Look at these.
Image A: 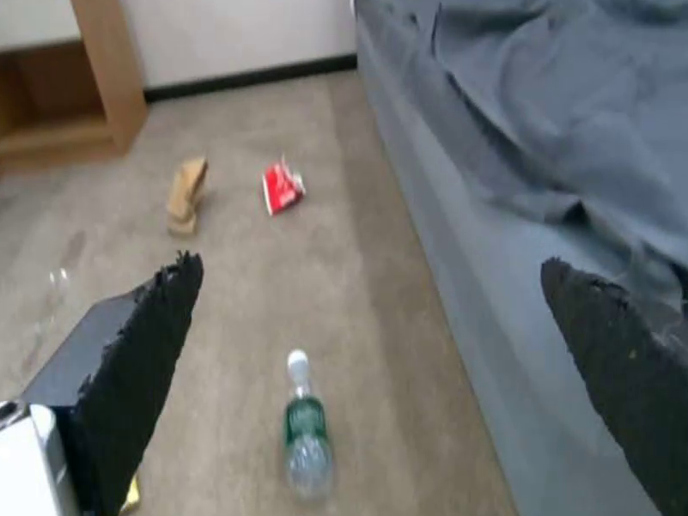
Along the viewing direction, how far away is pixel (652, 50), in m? About 0.582 m.
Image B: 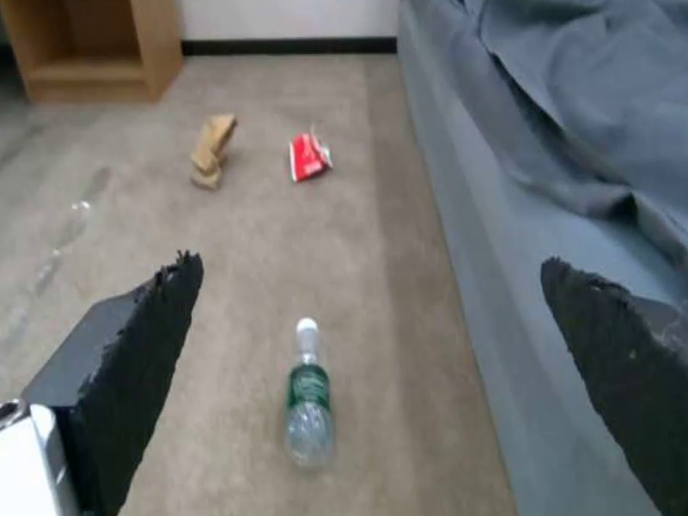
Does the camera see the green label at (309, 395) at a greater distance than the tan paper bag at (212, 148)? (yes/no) No.
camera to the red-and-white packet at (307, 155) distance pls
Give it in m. About 1.050 m.
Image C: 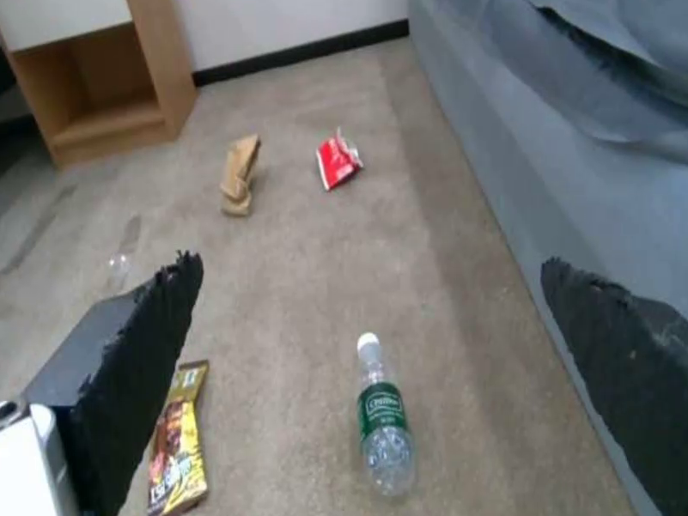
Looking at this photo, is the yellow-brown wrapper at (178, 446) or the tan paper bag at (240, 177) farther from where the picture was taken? The tan paper bag.
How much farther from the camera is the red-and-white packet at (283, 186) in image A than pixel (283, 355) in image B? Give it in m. 0.409 m.
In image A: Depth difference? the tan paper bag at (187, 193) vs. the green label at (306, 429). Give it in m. About 0.463 m.
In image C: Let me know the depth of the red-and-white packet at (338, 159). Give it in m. About 1.012 m.
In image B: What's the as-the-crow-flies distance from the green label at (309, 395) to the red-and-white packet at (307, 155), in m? About 0.621 m.
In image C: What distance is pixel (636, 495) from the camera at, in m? About 0.432 m.
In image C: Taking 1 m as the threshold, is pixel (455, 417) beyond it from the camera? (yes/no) No.
